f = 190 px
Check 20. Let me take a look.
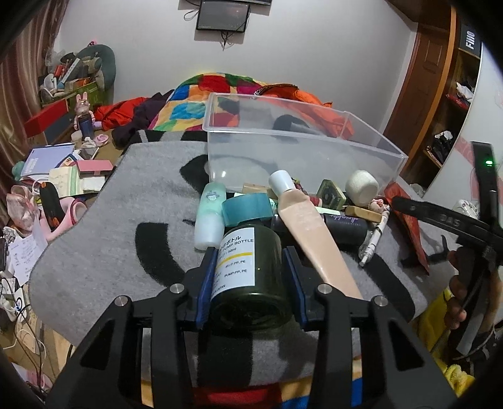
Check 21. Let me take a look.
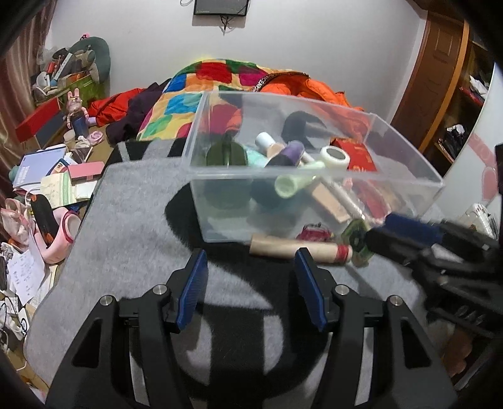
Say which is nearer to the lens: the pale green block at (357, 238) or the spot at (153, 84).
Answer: the pale green block at (357, 238)
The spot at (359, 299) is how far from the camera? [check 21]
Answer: approx. 66 millimetres
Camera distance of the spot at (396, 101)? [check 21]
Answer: approx. 1629 millimetres
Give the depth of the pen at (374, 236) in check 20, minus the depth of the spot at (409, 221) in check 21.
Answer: 45 millimetres
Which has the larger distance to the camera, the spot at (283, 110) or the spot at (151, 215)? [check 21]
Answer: the spot at (283, 110)
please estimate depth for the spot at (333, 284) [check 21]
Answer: approx. 81 millimetres
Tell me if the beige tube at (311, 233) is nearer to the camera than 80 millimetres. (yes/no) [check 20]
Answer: no
